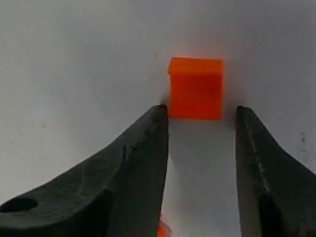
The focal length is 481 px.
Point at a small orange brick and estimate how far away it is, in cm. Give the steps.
Location: (195, 88)
Endpoints: (196, 58), (196, 120)
Apparent size = 120 − 58 = 62 px
Actual size ≈ 1.9 cm
Depth = focal length × actual size / apparent size = 481 × 1.9 / 62 = 14.7 cm
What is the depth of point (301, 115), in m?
0.15
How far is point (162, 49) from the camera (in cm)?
14.3
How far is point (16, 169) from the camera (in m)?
0.16
